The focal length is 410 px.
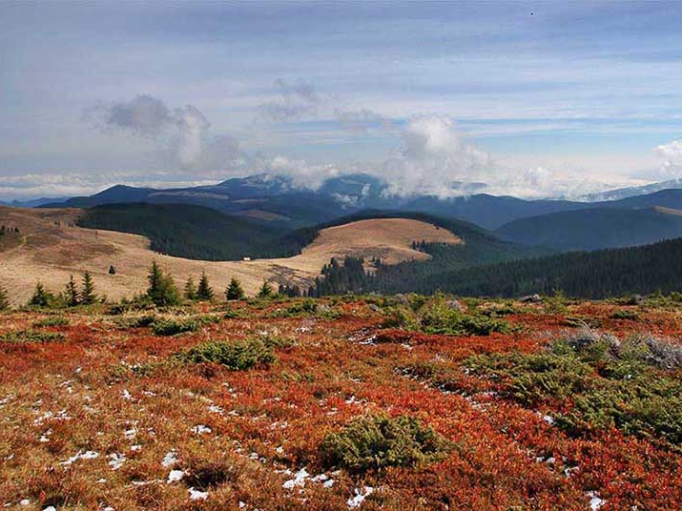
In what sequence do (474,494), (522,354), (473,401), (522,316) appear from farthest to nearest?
(522,316) > (522,354) > (473,401) > (474,494)

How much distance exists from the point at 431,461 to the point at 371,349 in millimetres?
11109

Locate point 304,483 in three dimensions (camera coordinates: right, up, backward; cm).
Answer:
(-70, -444, -805)

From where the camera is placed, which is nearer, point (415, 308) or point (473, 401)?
point (473, 401)

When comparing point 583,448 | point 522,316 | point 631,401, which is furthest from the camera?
point 522,316

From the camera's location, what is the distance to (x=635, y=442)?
350 inches

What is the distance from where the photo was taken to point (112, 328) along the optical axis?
2634cm

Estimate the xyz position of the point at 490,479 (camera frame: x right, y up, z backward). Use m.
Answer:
(2.91, -4.35, -7.93)

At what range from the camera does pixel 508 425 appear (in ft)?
34.5

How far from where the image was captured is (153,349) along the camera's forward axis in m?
19.4

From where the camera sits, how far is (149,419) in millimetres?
10872

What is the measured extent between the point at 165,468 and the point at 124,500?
1194mm

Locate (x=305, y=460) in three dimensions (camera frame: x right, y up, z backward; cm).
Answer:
(-75, -445, -895)

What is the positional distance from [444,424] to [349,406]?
284cm

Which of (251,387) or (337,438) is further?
(251,387)

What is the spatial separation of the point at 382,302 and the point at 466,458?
3127 cm

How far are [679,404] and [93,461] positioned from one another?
1367 cm

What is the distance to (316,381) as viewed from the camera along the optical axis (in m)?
14.7

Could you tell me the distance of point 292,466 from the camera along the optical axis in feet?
28.8

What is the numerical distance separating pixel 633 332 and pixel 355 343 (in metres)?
14.4

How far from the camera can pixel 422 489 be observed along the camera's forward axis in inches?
300

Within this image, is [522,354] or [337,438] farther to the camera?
[522,354]

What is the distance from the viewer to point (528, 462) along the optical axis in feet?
28.0
